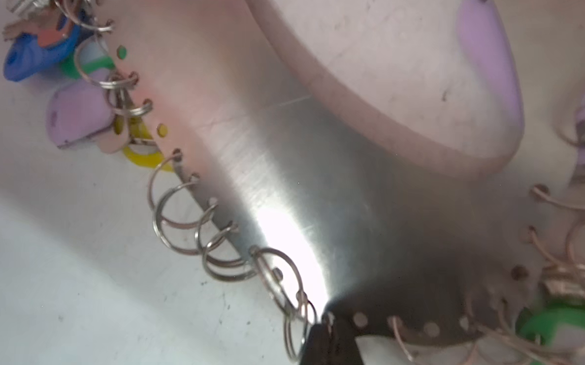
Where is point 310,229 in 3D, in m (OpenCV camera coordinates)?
(0.006, 0.013, 0.104)

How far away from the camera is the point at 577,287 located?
0.262ft

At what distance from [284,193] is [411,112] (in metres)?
0.04

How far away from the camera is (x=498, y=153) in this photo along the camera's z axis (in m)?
0.08

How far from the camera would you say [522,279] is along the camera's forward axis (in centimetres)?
8.4

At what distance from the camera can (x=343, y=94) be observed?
97mm

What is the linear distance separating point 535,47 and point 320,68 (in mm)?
56

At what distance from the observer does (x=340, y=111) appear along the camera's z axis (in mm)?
97

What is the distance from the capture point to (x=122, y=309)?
0.514 ft

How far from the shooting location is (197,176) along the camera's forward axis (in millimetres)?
115

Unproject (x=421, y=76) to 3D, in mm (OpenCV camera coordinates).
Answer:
(36, -28, 88)

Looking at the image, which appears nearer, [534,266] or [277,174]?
[534,266]

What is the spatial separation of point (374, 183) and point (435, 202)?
1.7 cm

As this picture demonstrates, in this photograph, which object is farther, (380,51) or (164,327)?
(164,327)

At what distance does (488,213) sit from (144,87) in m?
0.11

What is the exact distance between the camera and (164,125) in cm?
11.8

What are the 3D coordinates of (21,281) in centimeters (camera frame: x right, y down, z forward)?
(-13.2, 4.4, 18.4)

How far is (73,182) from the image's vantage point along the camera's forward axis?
15.5cm

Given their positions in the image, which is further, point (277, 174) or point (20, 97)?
point (20, 97)

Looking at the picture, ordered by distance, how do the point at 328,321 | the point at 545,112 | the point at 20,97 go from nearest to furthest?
the point at 545,112 < the point at 328,321 < the point at 20,97

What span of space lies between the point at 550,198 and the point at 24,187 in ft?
0.68

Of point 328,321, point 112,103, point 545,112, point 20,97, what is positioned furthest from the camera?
point 20,97

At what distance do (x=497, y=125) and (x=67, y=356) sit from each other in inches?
8.22
